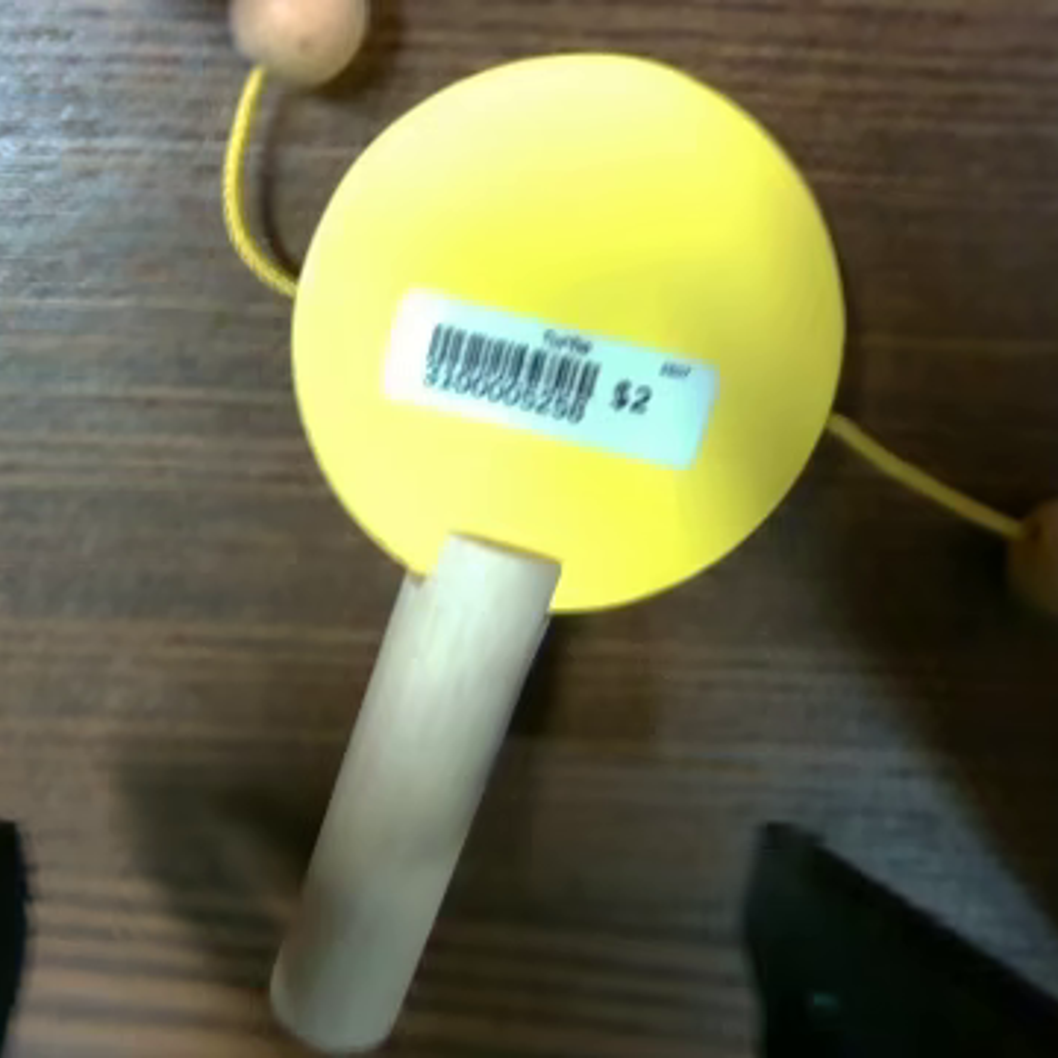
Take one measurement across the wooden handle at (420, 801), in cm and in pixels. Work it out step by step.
Actual size ~ 1.4 cm
Endpoints: (340, 775), (471, 818)
Size in pixels = sqrt((471 - 340)**2 + (818 - 775)**2) = 138 px
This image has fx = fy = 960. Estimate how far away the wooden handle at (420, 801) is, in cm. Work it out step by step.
Distance from the camera = focal length * actual size / size in pixels = 960 * 1.4 / 138 = 9.7 cm
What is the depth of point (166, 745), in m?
0.112
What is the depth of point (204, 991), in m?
0.123
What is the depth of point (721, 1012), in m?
0.122
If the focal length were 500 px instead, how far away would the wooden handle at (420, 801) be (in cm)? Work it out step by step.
Distance from the camera = focal length * actual size / size in pixels = 500 * 1.4 / 138 = 5.1 cm
